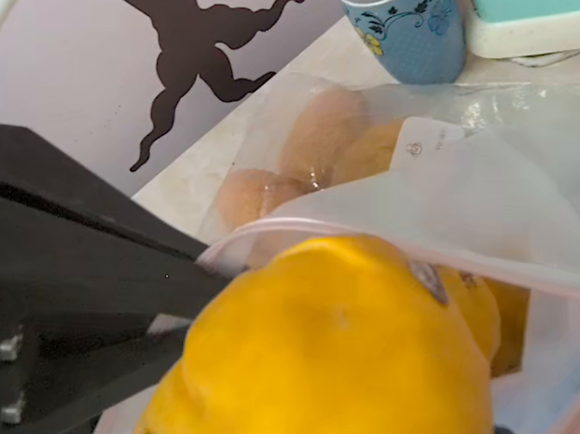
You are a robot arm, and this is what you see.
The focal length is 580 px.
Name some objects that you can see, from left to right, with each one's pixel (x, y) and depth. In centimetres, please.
brown egg: [245, 195], 38.5 cm
brown egg: [336, 117], 41.3 cm
brown egg: [370, 153], 37.5 cm

